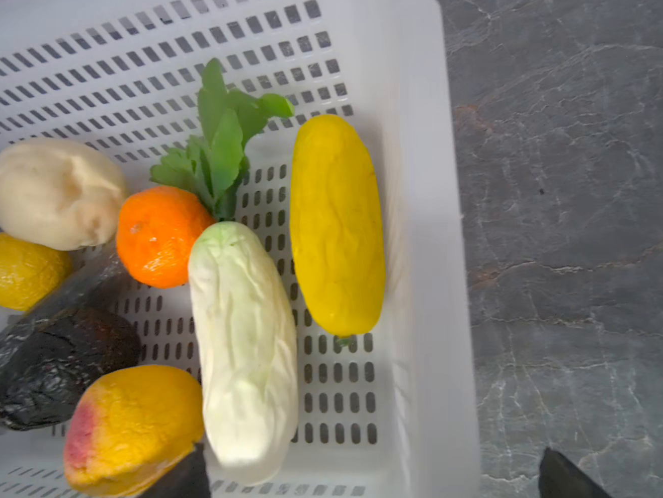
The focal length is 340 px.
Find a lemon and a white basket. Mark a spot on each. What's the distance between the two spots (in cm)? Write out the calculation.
Lemon: pixel (13, 270), depth: about 20.8 cm
White basket: pixel (64, 65), depth: about 18.0 cm
Difference across the image: about 11.7 cm
Depth difference = 20.8 - 18.0 = 2.8 cm
Distance = sqrt(difference across the image^2 + depth difference^2) = sqrt(11.7^2 + 2.8^2) = 12.0 cm
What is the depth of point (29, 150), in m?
0.198
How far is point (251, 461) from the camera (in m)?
0.143
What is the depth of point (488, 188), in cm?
20.2
